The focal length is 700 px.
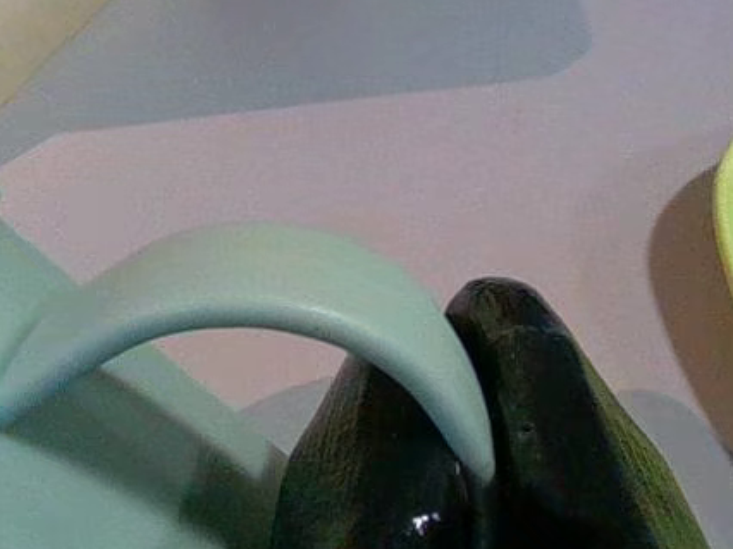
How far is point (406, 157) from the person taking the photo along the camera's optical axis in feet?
0.760

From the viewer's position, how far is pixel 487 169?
215mm

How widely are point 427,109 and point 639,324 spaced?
0.422 ft

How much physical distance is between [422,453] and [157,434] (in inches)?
1.26

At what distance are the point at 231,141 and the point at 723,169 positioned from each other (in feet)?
0.577

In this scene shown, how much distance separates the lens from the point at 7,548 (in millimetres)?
64

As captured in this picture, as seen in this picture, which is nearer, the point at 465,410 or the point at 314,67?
the point at 465,410

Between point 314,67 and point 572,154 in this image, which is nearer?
point 572,154

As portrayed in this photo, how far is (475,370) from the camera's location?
72mm

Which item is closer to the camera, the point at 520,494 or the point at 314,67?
the point at 520,494

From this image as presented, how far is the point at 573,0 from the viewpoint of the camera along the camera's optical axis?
0.300 metres

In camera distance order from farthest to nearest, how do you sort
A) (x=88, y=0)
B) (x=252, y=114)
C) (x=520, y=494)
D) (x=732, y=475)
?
1. (x=88, y=0)
2. (x=252, y=114)
3. (x=732, y=475)
4. (x=520, y=494)

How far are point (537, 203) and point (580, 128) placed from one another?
0.043m

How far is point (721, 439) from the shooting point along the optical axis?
12.8 centimetres

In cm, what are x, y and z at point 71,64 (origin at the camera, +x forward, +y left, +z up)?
(38.4, 16.1, 11.5)

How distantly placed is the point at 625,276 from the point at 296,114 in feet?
0.508

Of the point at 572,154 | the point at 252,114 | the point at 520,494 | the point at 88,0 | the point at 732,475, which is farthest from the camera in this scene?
the point at 88,0

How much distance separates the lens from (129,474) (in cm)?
7.3

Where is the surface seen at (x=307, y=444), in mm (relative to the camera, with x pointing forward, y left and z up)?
(68, 6, -17)

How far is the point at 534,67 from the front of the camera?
0.851 feet

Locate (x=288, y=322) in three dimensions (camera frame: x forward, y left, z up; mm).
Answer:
(61, 7, -4)

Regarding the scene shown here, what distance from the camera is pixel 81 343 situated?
2.46 inches
